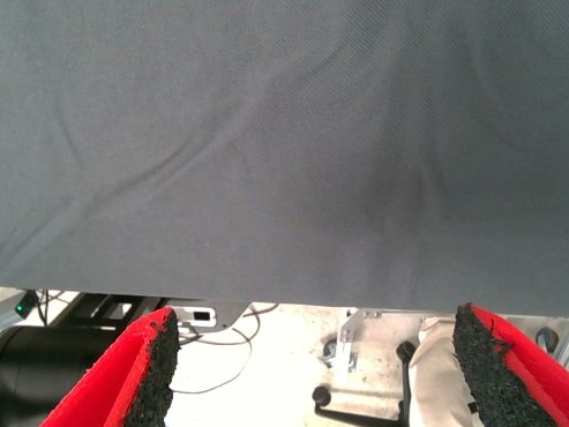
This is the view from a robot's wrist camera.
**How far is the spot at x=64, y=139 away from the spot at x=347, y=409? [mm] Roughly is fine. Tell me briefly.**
Around 1862 mm.

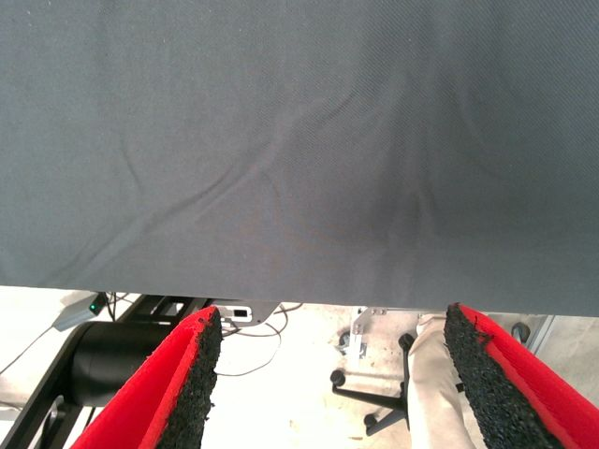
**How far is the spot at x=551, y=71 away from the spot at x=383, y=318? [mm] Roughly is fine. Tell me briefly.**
Around 1465 mm.

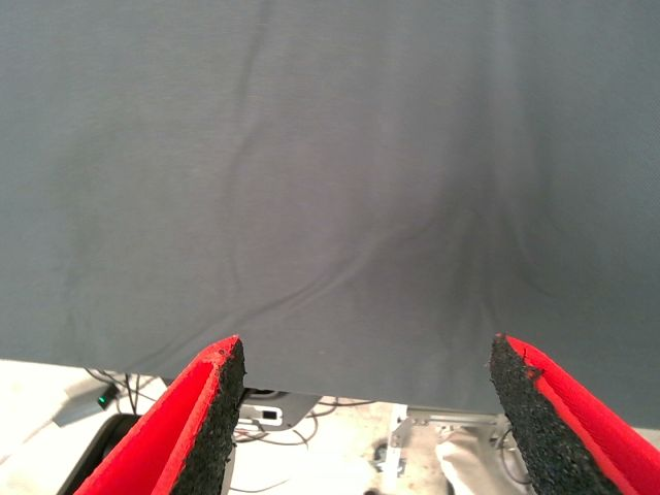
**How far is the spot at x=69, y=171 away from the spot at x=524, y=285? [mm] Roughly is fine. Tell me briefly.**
Around 289 mm.

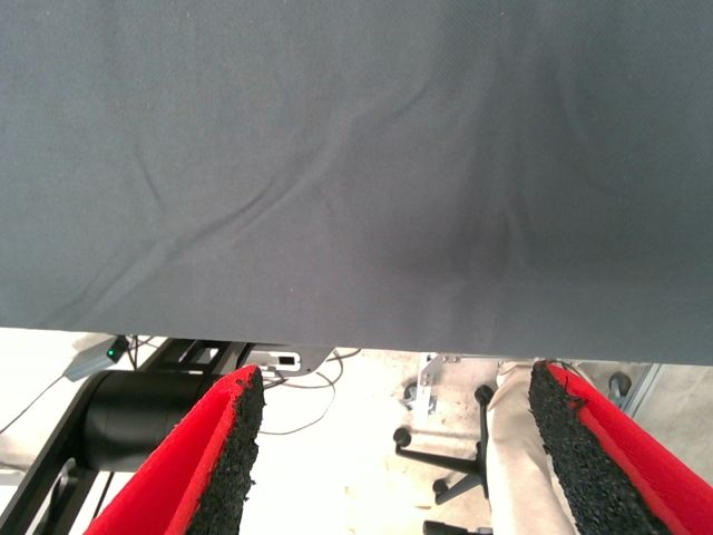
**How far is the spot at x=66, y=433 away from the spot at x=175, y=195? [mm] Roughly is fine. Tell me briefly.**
Around 421 mm.

